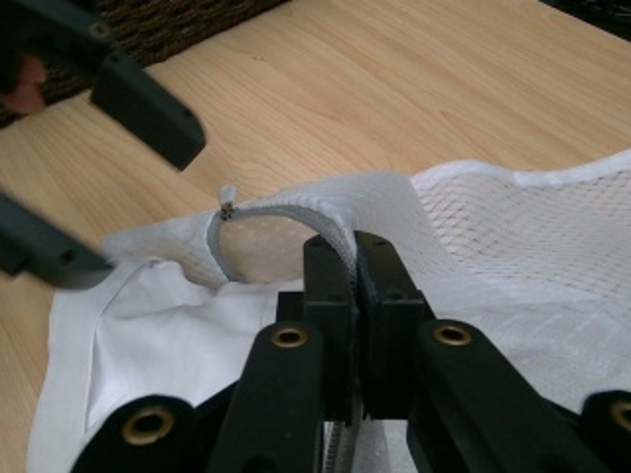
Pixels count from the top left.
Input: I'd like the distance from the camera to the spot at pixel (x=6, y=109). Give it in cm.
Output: 30.2cm
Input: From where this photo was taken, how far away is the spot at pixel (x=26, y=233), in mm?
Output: 114mm
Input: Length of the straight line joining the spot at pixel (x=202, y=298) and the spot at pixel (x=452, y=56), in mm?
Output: 283mm
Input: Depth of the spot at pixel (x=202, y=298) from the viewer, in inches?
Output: 8.7in
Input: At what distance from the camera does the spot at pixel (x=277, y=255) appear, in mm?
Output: 235mm
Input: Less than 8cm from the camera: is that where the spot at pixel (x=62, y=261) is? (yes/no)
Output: No
